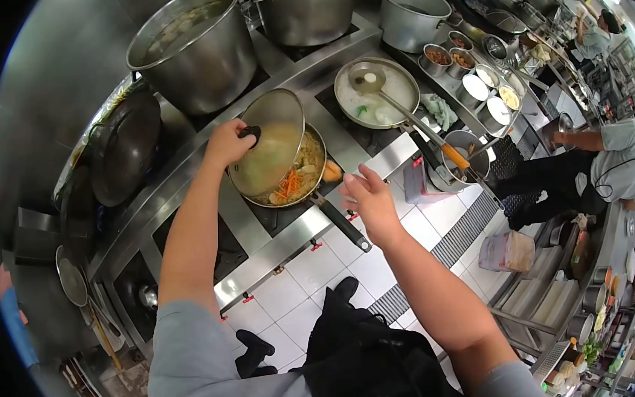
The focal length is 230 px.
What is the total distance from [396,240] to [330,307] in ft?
1.656

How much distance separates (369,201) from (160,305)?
0.375 meters

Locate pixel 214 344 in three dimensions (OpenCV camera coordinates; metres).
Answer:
(-0.142, 0.194, 0.242)

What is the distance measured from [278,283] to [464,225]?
52.29 inches

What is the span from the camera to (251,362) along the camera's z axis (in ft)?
3.432

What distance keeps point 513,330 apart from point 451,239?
0.840 meters

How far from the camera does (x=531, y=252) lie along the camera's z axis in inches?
38.76

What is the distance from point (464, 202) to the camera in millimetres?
1419

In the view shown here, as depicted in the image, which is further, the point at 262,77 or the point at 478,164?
the point at 478,164

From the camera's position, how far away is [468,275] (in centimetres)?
134.7

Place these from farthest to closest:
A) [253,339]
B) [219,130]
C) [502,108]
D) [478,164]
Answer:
[253,339] > [478,164] > [502,108] > [219,130]

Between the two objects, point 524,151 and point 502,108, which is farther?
point 524,151

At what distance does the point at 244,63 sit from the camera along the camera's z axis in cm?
62.3

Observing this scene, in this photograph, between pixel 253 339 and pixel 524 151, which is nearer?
pixel 253 339

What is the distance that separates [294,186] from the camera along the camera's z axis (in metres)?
0.667

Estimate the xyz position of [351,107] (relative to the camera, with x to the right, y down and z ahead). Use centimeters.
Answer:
(10.3, -28.8, 68.6)

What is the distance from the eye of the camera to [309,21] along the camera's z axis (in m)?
0.619

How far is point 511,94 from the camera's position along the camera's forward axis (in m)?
0.593

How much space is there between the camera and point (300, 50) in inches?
27.97

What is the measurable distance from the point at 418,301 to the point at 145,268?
0.935 metres

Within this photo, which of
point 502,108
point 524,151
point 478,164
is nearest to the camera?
point 502,108

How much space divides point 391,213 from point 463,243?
139.1 cm

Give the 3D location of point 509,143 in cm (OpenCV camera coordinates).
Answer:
(163.7, -46.5, 144.7)
